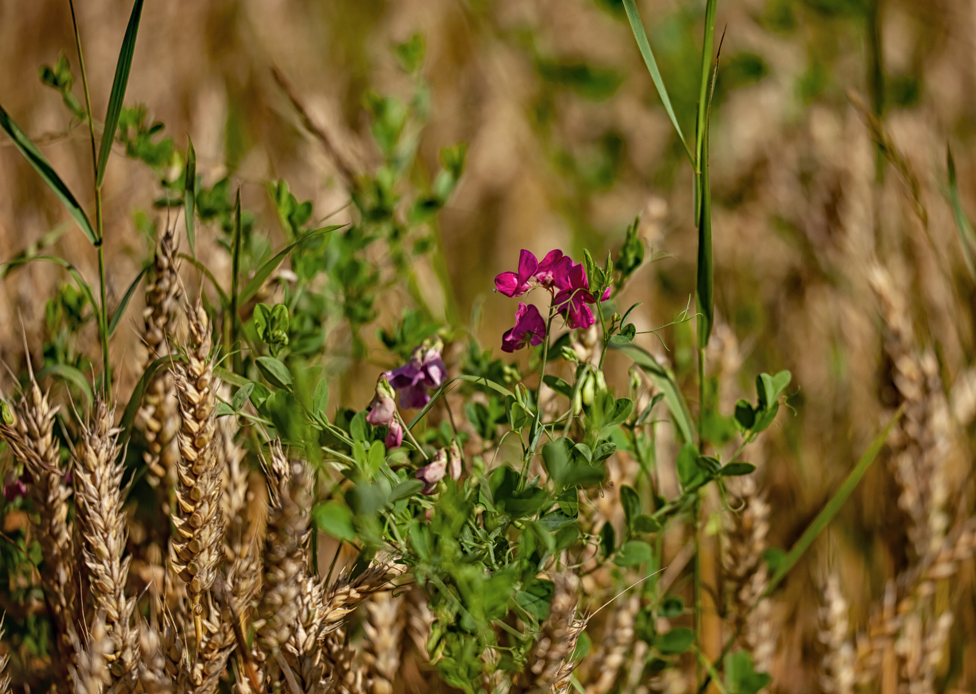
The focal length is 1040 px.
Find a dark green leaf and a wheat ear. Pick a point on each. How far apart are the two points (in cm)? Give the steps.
Dark green leaf: pixel (190, 196), depth ~ 27.0 cm
Wheat ear: pixel (196, 471), depth ~ 24.1 cm
Difference in the image plane ~ 6.8 cm
Depth difference = 27.0 - 24.1 = 2.9 cm
Total distance = sqrt(difference in the image plane**2 + depth difference**2) = sqrt(6.8**2 + 2.9**2) = 7.4 cm
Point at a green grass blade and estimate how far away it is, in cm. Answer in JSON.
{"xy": [831, 506], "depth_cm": 31.5}
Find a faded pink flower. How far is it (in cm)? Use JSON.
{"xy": [419, 374], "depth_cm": 26.0}
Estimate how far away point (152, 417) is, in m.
0.291
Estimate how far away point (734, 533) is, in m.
0.312
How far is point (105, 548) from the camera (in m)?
0.244
